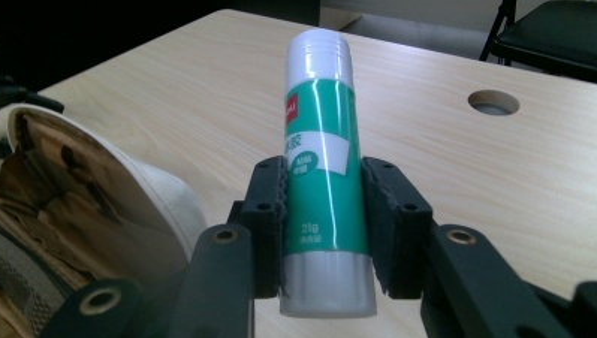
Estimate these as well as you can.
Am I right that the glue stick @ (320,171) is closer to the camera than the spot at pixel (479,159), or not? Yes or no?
Yes.
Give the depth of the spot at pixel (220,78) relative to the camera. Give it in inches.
Roughly 18.1 in.
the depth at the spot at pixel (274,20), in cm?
Roughly 59.8 cm.
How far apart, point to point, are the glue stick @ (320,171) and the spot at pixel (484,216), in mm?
Roughly 212 mm.
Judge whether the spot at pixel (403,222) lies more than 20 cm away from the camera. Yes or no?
No.
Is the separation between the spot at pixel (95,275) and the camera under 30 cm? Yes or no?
Yes.
